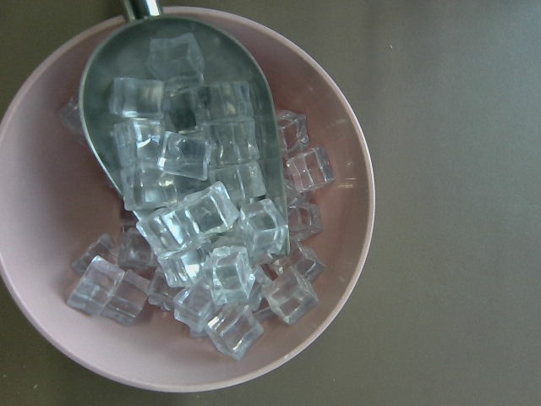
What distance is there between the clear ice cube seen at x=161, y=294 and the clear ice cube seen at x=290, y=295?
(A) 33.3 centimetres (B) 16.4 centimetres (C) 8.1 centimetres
C
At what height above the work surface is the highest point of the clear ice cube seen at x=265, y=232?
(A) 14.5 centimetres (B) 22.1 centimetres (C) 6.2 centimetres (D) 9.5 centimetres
D
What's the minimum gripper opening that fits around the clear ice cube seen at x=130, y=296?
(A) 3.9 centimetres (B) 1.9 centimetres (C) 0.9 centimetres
B
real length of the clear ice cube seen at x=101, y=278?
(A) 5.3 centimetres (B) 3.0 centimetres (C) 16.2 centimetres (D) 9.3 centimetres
B
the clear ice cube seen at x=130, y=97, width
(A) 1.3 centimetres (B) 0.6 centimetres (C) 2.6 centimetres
C
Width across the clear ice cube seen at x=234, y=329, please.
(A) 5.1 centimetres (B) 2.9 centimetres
B
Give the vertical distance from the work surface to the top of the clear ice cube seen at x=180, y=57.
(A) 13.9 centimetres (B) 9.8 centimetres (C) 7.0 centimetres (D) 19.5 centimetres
B
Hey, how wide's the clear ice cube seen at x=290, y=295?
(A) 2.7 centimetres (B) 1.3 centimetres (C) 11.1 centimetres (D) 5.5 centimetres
A
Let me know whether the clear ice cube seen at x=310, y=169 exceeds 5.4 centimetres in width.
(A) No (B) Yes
A
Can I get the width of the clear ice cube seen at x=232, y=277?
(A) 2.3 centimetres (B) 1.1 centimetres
A
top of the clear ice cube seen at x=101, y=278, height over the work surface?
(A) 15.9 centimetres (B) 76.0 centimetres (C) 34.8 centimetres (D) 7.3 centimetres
D
